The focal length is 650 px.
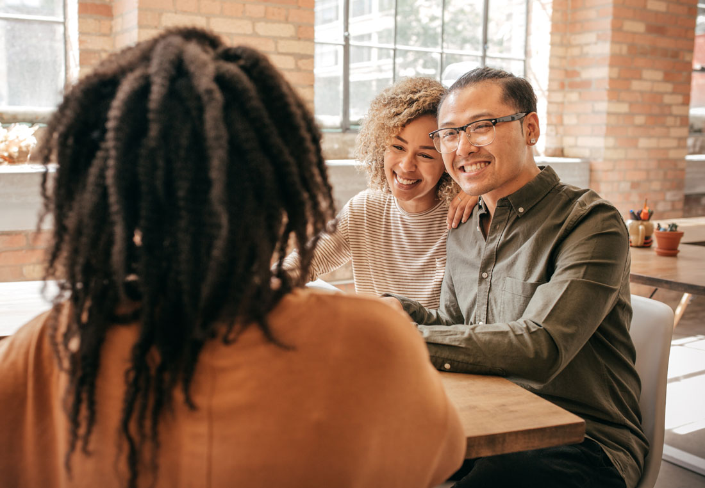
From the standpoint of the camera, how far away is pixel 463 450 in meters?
0.83

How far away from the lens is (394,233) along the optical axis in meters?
2.06

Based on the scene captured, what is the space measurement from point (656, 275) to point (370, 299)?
1980 millimetres

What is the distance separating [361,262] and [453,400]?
977mm

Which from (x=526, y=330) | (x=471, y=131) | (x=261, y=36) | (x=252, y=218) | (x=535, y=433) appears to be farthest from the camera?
(x=261, y=36)

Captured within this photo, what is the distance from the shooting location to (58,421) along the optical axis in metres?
0.73

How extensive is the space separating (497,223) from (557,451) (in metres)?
0.57

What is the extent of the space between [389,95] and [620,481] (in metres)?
1.25

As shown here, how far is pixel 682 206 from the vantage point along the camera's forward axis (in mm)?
5039

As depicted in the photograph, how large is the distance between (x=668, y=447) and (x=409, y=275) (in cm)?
143

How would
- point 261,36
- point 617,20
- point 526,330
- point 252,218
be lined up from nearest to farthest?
point 252,218 < point 526,330 < point 261,36 < point 617,20

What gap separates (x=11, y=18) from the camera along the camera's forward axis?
126 inches

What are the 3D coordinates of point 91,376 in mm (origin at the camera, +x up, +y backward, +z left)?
(-141, -690, 278)

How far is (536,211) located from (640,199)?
11.6ft

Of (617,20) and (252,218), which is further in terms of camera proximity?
(617,20)

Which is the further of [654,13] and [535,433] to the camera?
[654,13]

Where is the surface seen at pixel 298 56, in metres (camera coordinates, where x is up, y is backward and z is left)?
(0.98, -3.36, 0.28)

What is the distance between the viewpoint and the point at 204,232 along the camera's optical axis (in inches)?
26.4

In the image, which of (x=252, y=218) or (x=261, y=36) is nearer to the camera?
(x=252, y=218)

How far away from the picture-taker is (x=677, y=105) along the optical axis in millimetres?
4797

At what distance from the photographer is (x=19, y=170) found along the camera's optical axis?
9.73 ft

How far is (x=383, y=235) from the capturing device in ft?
6.83

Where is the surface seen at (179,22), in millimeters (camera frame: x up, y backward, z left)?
(1035, -3025, 807)
